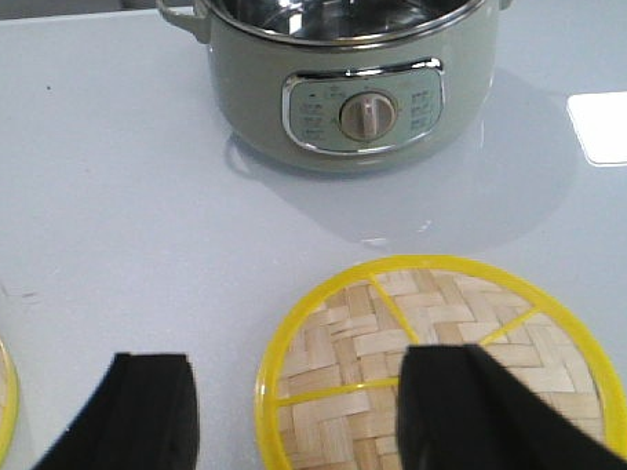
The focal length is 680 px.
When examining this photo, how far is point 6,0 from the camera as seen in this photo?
138.3 cm

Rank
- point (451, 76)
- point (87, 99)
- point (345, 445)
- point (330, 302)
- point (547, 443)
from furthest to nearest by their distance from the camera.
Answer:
point (87, 99)
point (451, 76)
point (330, 302)
point (345, 445)
point (547, 443)

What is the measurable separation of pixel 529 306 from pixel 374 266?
0.107 meters

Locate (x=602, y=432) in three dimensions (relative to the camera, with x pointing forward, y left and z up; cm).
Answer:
(40.4, -16.5, -11.3)

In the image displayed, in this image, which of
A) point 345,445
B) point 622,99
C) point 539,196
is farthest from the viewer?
point 622,99

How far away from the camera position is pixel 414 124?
1.680 ft

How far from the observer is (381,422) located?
0.401 meters

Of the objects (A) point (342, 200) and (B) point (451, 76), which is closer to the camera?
(B) point (451, 76)

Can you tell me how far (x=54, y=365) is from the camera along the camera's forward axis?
1.553 ft

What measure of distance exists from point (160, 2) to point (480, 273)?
32.5cm

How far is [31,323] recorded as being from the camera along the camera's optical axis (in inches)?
19.58

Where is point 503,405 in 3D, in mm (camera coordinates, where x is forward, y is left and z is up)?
(94, -25, -23)

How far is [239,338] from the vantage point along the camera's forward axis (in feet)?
1.583

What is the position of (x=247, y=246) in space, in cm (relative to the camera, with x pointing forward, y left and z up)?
(53.5, 5.2, -0.9)

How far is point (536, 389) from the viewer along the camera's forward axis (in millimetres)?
412

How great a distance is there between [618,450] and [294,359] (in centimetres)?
19.4

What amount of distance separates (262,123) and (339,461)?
0.260m

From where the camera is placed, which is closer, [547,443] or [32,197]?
[547,443]

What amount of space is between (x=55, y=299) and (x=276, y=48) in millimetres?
249

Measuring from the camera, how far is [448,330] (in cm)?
43.7

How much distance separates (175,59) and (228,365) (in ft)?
1.202

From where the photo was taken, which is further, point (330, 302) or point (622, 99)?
point (622, 99)

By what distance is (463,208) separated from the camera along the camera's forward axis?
549 mm
